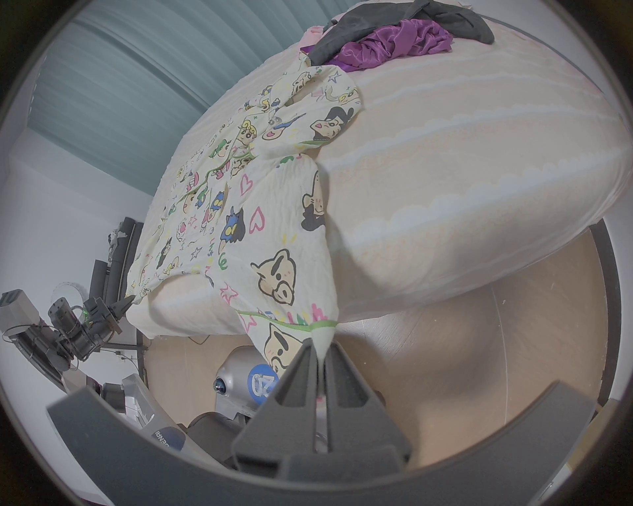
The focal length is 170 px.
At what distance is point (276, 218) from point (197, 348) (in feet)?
3.782

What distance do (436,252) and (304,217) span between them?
0.096 meters

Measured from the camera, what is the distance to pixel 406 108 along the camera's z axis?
0.423 ft

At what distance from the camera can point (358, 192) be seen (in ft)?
0.422

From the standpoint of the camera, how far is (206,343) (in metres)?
0.801

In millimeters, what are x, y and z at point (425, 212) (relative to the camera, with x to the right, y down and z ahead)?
(75, -28, 103)

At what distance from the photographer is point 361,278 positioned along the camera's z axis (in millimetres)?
124

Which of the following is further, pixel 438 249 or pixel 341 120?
pixel 341 120

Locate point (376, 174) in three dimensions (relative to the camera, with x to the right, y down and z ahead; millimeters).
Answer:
(49, -63, 125)

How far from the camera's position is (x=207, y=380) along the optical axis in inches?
27.66

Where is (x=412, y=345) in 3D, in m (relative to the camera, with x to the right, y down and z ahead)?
(0.270, 0.256, 0.401)

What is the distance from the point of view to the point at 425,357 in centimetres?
37.1

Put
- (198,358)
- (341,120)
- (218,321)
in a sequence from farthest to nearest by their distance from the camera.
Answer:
1. (198,358)
2. (218,321)
3. (341,120)

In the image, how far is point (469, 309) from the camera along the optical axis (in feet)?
1.182

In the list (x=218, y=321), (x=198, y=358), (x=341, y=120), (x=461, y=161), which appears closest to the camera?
(x=461, y=161)

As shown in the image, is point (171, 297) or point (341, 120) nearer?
point (341, 120)

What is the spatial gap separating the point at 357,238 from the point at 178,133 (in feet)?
7.006

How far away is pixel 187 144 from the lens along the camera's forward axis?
673 mm

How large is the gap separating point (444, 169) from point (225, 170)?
286 millimetres

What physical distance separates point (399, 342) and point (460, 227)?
446mm

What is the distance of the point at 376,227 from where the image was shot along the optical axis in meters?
0.117

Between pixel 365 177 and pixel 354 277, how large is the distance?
0.266ft
